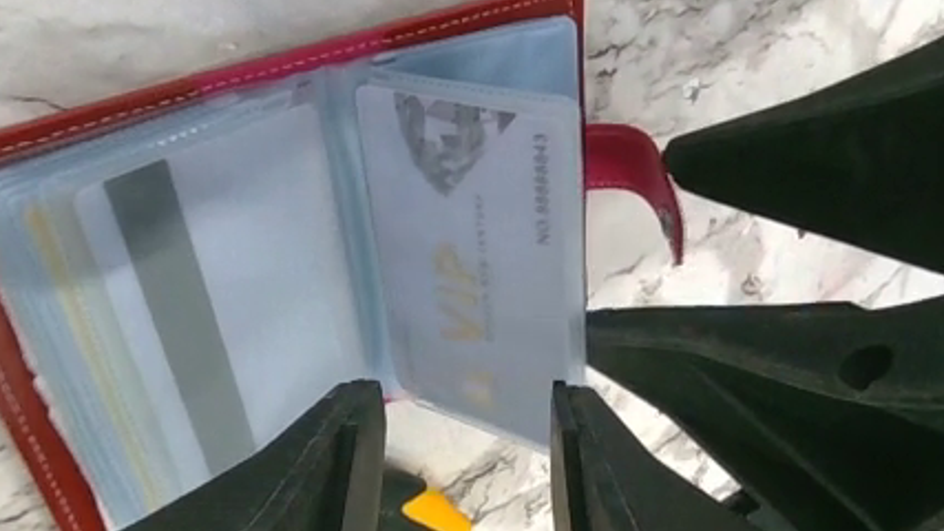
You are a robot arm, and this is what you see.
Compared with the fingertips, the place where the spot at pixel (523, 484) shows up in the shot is lower.
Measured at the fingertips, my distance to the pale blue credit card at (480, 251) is 4.9 cm.
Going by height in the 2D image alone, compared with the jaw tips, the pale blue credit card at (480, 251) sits higher.
